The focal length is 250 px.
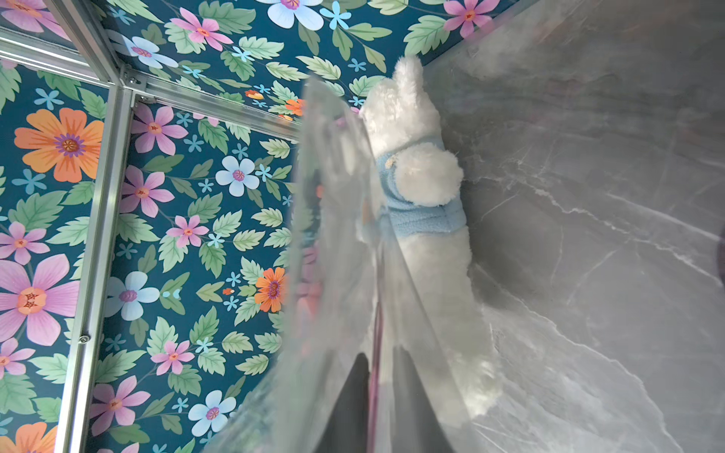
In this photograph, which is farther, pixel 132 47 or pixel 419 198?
pixel 132 47

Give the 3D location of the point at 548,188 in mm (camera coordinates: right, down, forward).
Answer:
(147, -25, 214)

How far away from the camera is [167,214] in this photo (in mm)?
530

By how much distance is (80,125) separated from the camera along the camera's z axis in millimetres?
453

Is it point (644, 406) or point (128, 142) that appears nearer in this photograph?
point (644, 406)

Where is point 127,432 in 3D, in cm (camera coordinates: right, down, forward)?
(-48.9, 39.0, 50.2)

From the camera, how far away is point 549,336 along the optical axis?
203mm

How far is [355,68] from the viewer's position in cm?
40.5

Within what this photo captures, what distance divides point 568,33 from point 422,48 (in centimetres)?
18.2

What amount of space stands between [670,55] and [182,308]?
771 mm

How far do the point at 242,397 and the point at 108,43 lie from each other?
2.287 ft

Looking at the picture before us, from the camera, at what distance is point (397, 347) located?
0.210 meters

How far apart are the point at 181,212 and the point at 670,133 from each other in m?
0.714

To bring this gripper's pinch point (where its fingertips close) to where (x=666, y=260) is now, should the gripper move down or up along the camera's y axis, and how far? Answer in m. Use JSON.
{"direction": "up", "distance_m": 0.027}

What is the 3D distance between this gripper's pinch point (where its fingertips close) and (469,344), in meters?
0.099

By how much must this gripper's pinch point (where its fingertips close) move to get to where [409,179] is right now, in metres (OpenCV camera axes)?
(0.024, -0.078, 0.084)

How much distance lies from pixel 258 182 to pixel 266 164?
4.8 centimetres

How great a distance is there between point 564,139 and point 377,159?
15.8 centimetres

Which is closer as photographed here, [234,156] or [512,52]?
[512,52]

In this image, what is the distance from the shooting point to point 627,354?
0.166 m

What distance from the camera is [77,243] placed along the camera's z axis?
0.456 metres

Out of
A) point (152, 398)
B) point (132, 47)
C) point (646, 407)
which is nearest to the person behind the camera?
point (646, 407)

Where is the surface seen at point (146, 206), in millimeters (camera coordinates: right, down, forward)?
(-460, -27, 511)

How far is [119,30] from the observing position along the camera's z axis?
0.367m

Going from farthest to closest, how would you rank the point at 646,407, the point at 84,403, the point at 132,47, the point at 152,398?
the point at 152,398, the point at 84,403, the point at 132,47, the point at 646,407

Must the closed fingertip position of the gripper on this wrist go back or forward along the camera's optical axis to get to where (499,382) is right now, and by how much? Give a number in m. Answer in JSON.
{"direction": "forward", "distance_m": 0.063}

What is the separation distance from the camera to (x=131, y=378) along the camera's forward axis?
504 millimetres
